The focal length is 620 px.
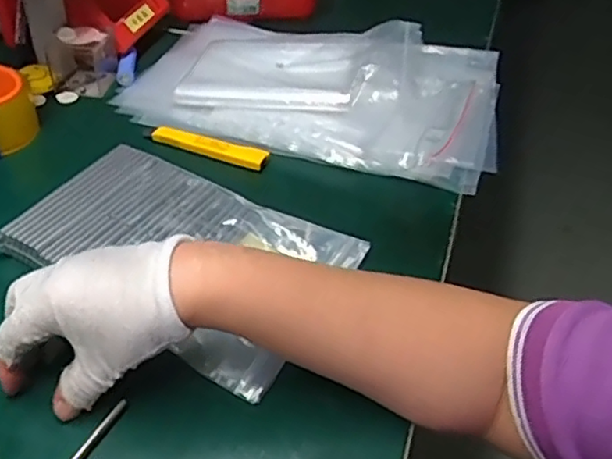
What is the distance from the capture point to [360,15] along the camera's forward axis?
1.482 meters

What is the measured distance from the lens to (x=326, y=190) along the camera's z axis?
0.563 metres

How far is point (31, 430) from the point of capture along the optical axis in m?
0.349

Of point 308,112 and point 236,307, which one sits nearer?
point 236,307

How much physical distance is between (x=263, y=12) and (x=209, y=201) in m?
0.400

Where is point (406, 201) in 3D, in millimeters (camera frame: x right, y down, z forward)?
(85, -24, 553)

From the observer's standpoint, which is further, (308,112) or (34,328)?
(308,112)

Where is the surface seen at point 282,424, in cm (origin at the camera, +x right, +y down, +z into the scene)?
(-1.4, 11.3, 36.1)

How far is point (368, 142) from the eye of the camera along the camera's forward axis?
0.574 m

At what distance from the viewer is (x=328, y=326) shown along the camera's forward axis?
339 millimetres

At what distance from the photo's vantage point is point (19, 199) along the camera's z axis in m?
0.522

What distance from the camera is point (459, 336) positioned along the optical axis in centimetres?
35.1

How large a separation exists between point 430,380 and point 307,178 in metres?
0.260

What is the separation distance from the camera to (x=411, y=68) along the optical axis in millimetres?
635

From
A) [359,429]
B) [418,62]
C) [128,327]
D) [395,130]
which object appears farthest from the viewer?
[418,62]

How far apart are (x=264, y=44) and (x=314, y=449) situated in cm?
45.7

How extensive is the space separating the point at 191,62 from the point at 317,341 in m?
0.424

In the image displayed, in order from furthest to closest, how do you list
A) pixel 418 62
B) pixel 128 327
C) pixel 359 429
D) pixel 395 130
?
pixel 418 62
pixel 395 130
pixel 359 429
pixel 128 327

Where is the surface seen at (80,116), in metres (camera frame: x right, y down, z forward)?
(-0.230, -0.115, 0.610)

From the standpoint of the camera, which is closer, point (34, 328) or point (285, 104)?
point (34, 328)

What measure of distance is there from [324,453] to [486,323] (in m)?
0.116

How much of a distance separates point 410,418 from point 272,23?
0.533 metres

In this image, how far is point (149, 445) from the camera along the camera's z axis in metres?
0.345
